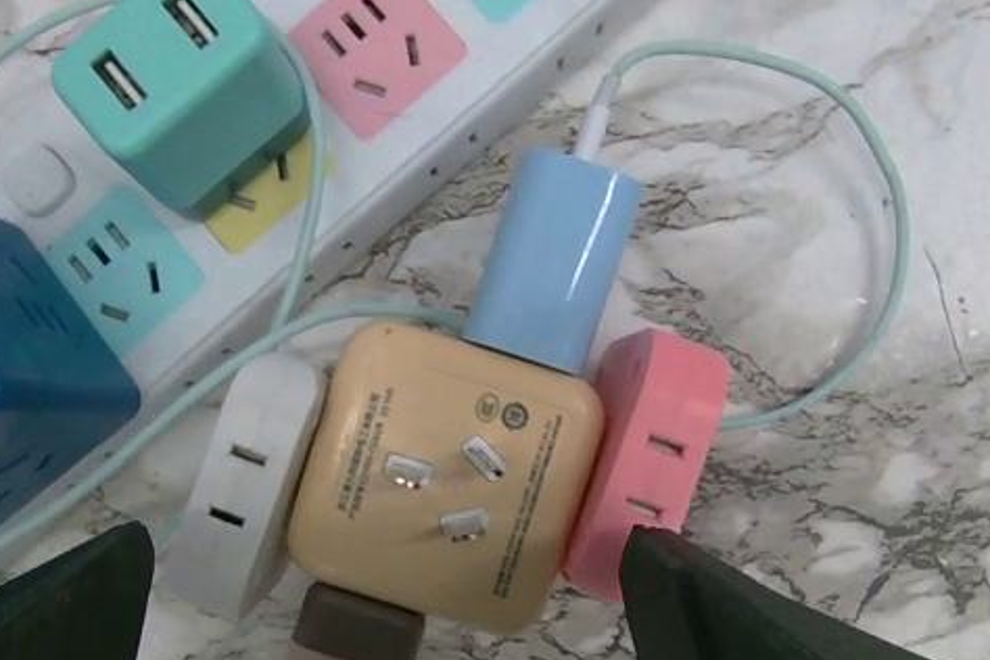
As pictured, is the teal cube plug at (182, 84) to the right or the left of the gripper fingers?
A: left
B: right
A

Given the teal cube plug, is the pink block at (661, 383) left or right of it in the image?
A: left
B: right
B

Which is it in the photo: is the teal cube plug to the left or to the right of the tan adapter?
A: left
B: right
A

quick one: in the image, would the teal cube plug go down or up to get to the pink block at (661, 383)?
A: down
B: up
A

